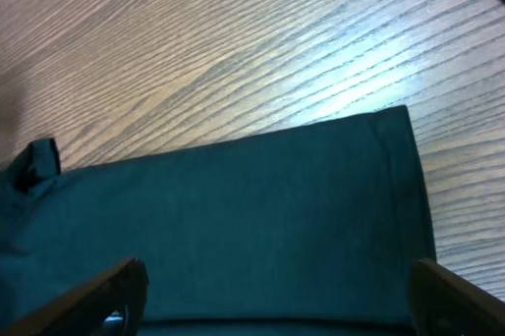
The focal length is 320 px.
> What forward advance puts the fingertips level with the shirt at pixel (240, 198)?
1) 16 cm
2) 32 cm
1
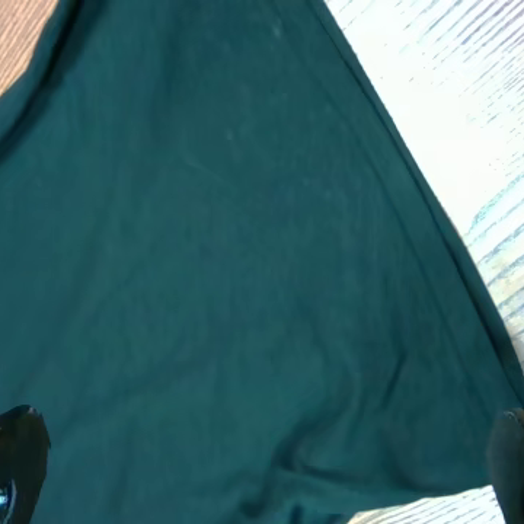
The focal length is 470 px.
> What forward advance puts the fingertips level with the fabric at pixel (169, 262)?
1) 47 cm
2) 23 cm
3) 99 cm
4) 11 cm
2
